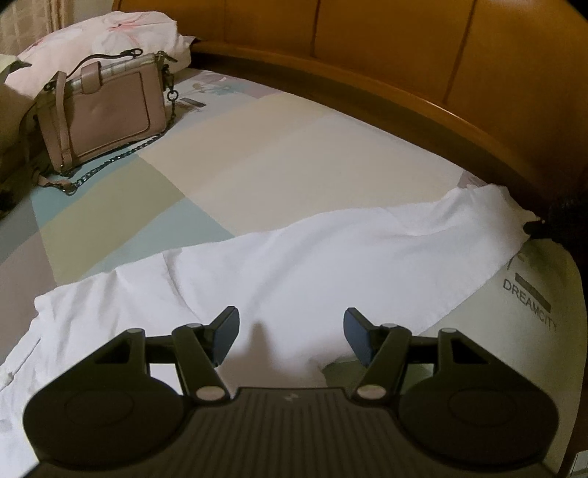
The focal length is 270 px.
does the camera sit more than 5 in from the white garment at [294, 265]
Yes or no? Yes
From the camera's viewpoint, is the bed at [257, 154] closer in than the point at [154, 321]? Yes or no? No
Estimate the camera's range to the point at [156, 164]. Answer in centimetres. Around 30.8 cm
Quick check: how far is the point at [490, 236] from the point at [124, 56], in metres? Around 0.552 m
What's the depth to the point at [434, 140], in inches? Around 15.0 in
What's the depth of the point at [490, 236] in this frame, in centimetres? Around 27.2 cm
